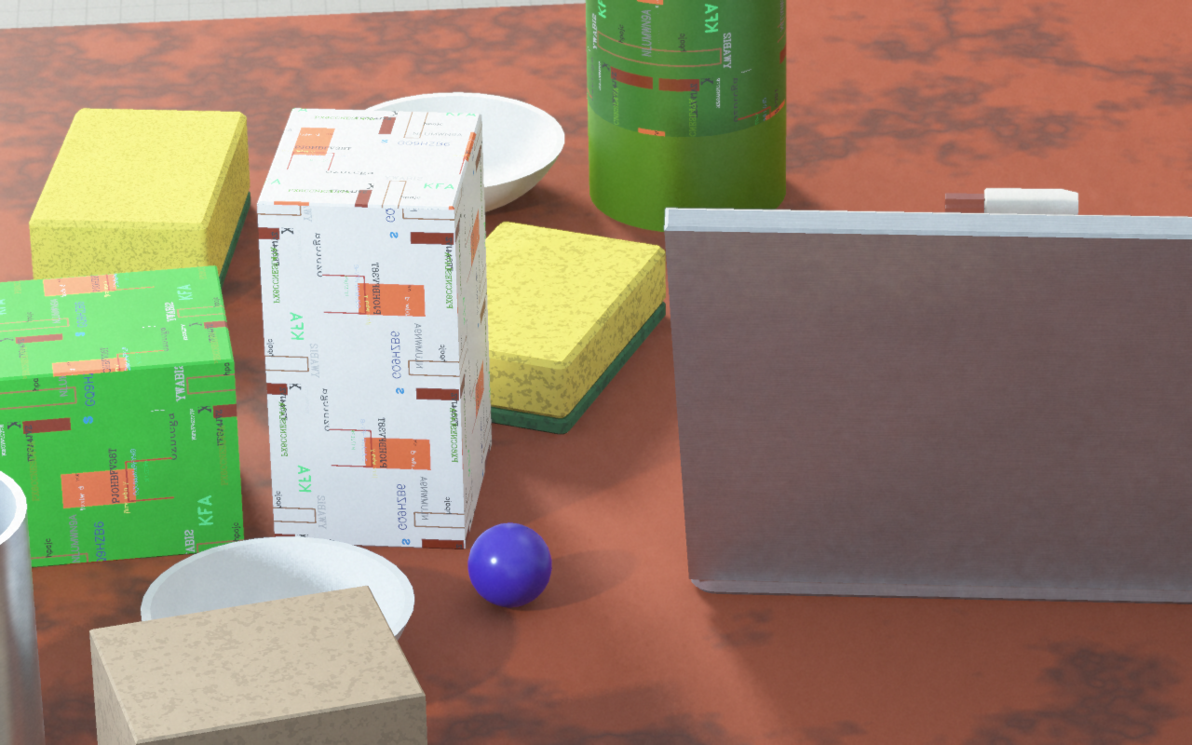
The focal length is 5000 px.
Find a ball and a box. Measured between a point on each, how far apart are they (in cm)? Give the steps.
Ball: pixel (509, 564), depth ≈ 163.1 cm
Box: pixel (376, 326), depth ≈ 164.6 cm
Gap across the image ≈ 8.9 cm
Depth gap = 164.6 − 163.1 = 1.5 cm
Total distance = √(gap across the image² + depth gap²) = √(8.9² + 1.5²) = 9.0 cm
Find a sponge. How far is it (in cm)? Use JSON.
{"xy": [564, 319], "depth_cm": 177.0}
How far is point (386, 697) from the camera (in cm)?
146.9
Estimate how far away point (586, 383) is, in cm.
176.3
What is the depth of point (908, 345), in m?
1.520
